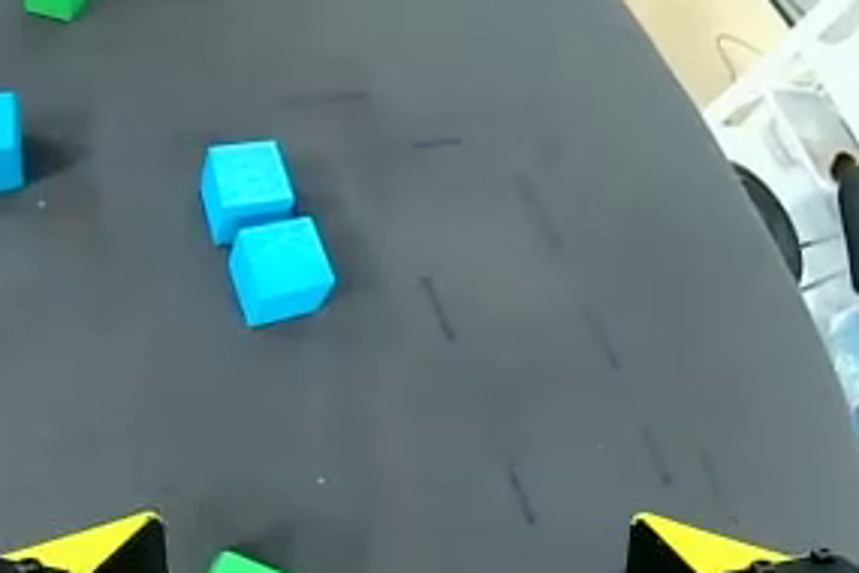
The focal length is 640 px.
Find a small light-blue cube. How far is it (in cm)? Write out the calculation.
Position in the image: (242, 179)
Edges: (203, 199), (284, 175)
Size in the image = √((284 - 203)² + (199 - 175)²) = 84 px
Real size ≈ 3.4 cm
Depth = focal length · real size / size in the image = 640 · 3.4 / 84 = 25.9 cm
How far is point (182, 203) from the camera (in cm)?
25.9
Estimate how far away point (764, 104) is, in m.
1.403
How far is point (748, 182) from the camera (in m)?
1.164
